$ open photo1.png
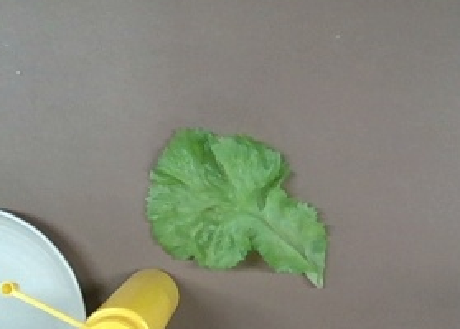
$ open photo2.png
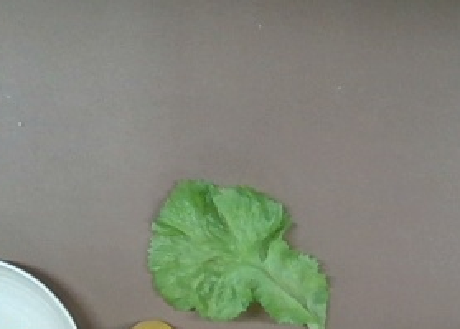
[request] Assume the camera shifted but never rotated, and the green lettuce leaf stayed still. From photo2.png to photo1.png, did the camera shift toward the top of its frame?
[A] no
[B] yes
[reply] [A] no
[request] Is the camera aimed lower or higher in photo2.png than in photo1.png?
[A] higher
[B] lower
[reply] [A] higher
